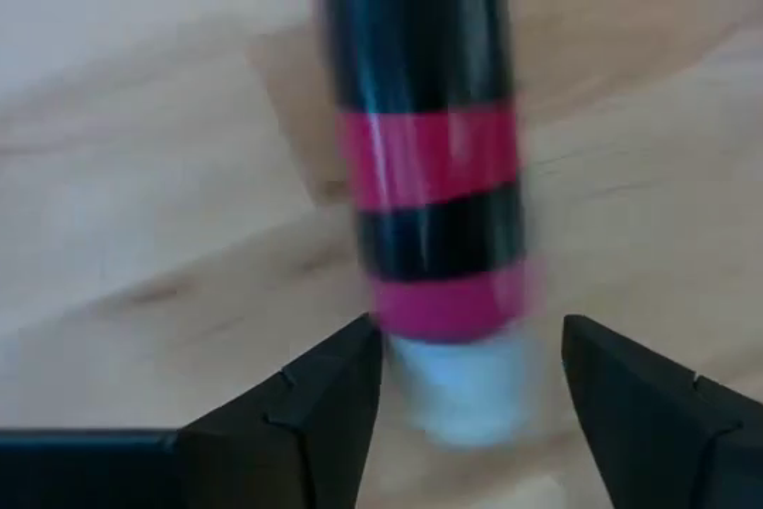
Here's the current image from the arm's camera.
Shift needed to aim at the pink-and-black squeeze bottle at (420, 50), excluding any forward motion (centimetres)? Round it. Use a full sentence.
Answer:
To face the pink-and-black squeeze bottle head-on, the hand should translate 1 cm left and 6 cm up.
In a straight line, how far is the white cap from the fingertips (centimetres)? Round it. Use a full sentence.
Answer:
Distance from the claw tips to the white cap is estimated at 1 cm.
